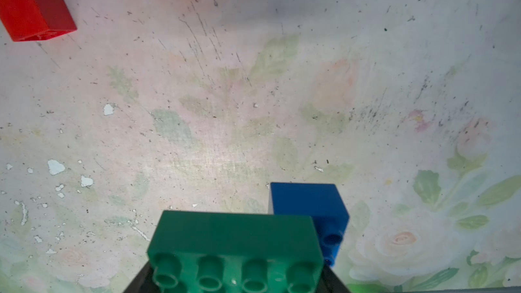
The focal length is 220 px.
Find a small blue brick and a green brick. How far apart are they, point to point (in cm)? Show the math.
Small blue brick: at (314, 200), depth ≈ 9.6 cm
Green brick: at (251, 259), depth ≈ 7.2 cm
Offset in the image plane ≈ 3.2 cm
Depth offset = 9.6 - 7.2 = 2.4 cm
Total distance = √(offset in the image plane² + depth offset²) = √(3.2² + 2.4²) = 4.0 cm
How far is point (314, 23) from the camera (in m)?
0.186
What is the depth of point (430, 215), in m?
0.269
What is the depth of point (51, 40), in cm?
19.6
